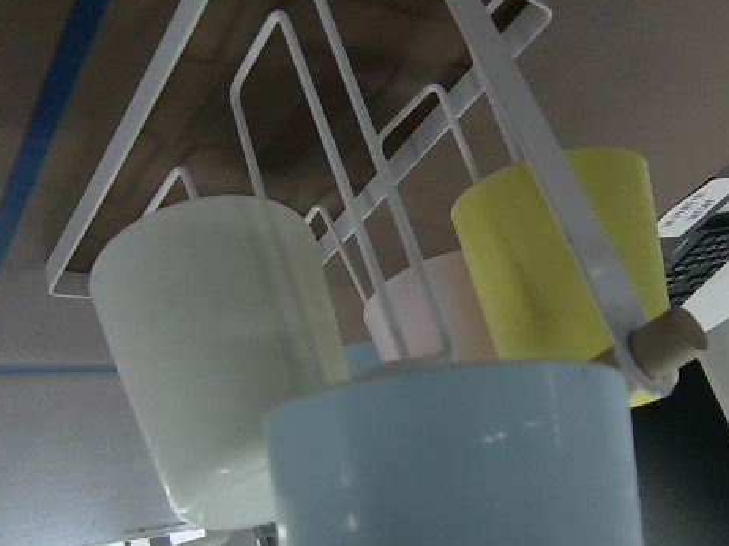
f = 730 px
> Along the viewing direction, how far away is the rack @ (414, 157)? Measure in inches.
13.8 inches.
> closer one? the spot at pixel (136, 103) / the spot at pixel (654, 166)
The spot at pixel (136, 103).
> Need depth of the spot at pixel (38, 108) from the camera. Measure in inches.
11.0 inches.
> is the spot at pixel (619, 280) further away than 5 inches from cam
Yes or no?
Yes.
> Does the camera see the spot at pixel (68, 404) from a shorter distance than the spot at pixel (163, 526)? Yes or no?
Yes.
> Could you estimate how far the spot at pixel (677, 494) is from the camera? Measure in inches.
23.3 inches.
